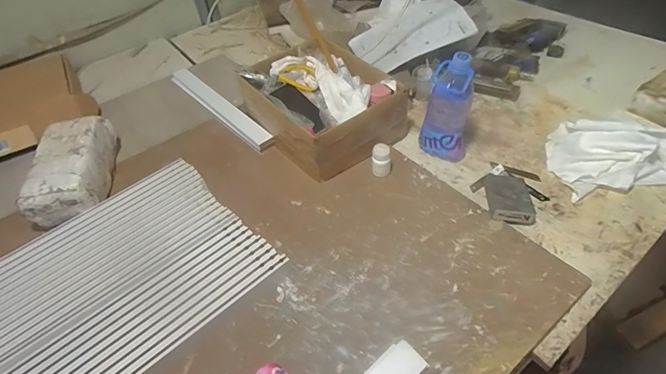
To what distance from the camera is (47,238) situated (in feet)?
2.450

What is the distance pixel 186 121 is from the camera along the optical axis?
1053 mm

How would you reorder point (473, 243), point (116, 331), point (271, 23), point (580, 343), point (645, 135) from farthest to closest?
point (271, 23), point (580, 343), point (645, 135), point (473, 243), point (116, 331)

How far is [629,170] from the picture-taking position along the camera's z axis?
750mm

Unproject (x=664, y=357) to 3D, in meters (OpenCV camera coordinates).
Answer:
(1.080, 0.557, 1.275)

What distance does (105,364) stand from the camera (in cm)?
55.3

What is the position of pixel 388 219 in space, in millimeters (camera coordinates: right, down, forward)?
(103, 61, 730)

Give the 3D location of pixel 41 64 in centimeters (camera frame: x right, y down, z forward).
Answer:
(-90.2, -38.1, 119.8)

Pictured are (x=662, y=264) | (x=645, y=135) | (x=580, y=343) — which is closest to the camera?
(x=645, y=135)

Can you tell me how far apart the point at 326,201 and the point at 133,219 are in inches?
14.75

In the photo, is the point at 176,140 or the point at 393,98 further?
the point at 176,140

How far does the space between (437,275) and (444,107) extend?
1.056ft

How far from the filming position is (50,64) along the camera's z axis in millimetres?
1193

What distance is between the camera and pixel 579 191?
0.747 metres

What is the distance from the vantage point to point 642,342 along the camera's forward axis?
130.0cm

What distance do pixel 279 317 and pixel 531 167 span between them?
0.584m

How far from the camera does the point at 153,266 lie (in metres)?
0.666

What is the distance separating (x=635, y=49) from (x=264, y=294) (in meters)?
1.238

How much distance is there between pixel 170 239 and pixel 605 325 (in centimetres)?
142.8

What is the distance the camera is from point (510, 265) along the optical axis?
0.637 m

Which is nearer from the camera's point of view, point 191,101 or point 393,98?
point 393,98

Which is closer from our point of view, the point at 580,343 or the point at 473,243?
the point at 473,243

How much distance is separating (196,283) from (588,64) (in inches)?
44.09
